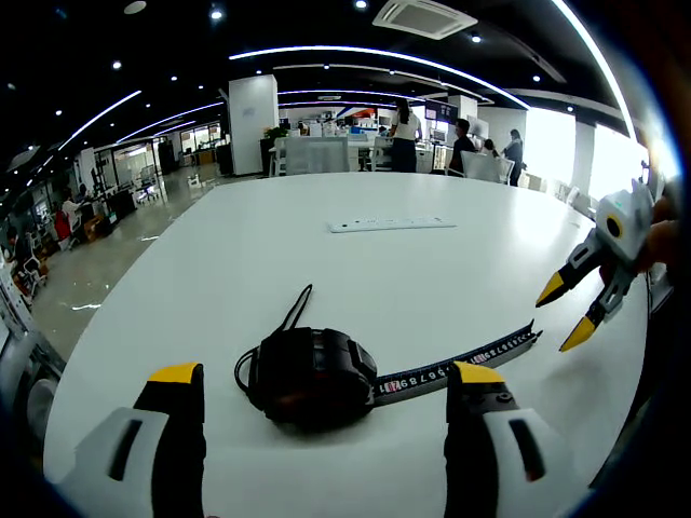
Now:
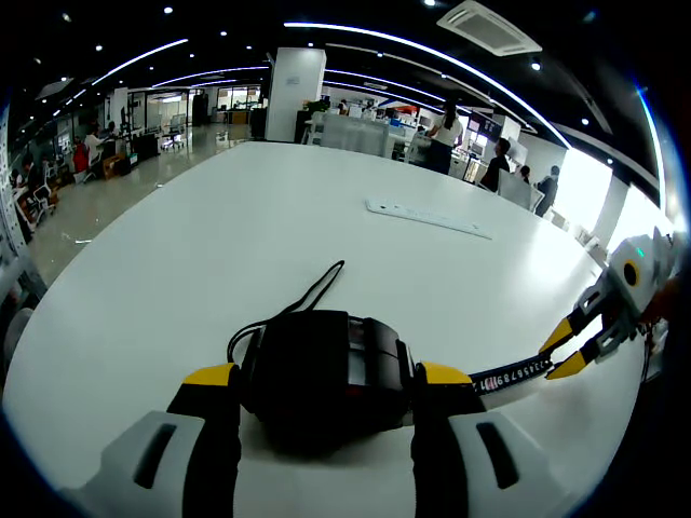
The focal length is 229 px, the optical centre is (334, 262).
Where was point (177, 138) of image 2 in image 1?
[150, 190]
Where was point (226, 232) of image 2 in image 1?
[213, 280]
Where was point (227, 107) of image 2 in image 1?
[192, 149]
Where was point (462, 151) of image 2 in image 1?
[426, 141]
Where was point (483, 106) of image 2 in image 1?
[436, 91]
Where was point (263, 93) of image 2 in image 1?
[224, 129]
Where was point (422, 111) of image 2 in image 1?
[380, 111]
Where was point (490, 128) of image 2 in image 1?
[447, 112]
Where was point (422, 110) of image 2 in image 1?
[380, 110]
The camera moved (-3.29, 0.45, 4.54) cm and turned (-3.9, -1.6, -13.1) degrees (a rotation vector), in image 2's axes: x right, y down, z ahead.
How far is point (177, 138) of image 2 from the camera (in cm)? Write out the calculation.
Match in image 1: (150, 190)
Lens distortion: too large to triangulate
Depth by eye: about 394.2 cm
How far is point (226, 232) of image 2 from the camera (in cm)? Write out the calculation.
Match in image 1: (213, 280)
Lens distortion: too large to triangulate
Depth by eye: about 27.0 cm
